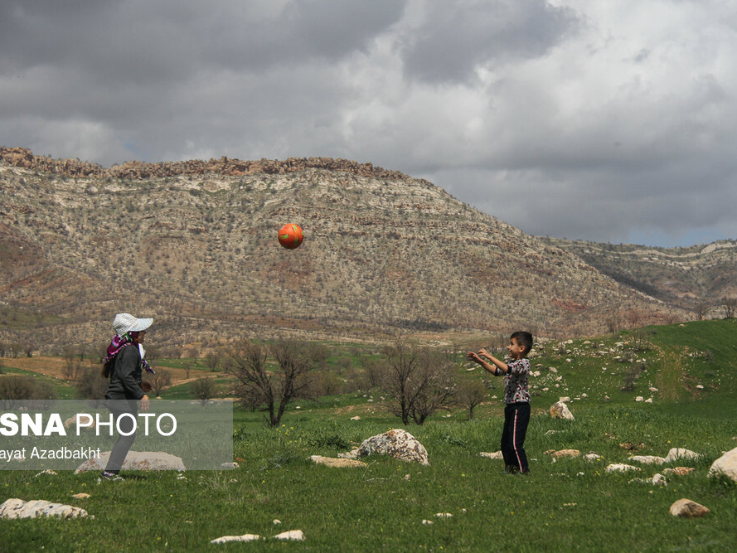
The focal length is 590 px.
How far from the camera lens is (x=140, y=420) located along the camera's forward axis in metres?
17.8

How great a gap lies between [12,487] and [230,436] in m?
6.32

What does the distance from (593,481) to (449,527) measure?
4129mm

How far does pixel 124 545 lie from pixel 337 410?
162ft

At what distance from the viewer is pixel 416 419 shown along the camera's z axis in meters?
39.8

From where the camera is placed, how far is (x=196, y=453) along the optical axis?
13477 mm

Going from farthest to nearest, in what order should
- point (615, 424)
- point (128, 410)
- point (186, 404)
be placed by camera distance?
1. point (186, 404)
2. point (615, 424)
3. point (128, 410)

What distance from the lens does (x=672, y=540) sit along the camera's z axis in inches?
288

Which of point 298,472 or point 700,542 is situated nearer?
point 700,542

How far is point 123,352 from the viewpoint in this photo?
1066 cm

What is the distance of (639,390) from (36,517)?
1655 inches

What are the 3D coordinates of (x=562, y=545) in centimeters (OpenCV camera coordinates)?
(244, 338, 747)

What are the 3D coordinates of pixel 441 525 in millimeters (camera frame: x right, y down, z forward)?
(1040, 3560, 8463)

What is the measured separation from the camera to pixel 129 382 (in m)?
10.4

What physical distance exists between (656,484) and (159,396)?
7141 centimetres

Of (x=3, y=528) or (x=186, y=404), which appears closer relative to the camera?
(x=3, y=528)

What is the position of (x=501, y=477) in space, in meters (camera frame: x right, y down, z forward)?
(2.57, 3.92, 11.51)

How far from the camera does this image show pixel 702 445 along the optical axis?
13.7 m

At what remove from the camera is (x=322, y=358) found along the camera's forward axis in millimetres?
57205

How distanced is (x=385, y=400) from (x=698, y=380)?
2502 centimetres

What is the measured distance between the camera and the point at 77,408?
62.6 ft

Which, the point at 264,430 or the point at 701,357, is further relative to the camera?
the point at 701,357

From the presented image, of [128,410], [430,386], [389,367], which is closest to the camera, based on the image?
[128,410]
